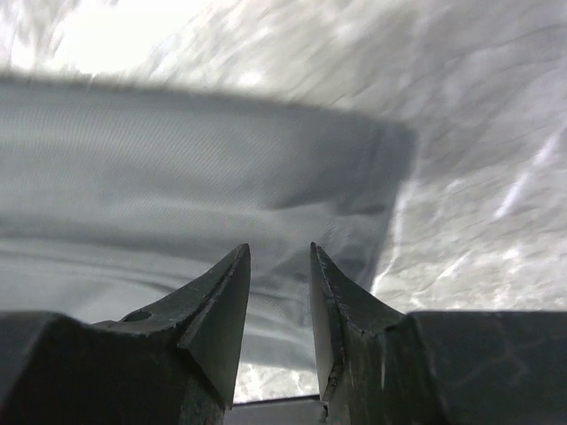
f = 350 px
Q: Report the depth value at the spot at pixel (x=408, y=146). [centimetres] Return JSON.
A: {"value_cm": 14.5}
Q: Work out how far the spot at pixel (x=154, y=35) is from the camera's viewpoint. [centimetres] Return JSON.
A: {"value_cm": 13.2}
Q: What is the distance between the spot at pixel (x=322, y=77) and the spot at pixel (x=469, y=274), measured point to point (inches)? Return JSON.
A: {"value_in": 5.1}
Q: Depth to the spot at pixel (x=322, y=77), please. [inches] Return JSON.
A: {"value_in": 5.2}
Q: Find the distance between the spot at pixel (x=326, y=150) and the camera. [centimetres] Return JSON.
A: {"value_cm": 15.1}
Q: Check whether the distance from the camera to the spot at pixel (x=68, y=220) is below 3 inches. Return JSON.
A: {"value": false}
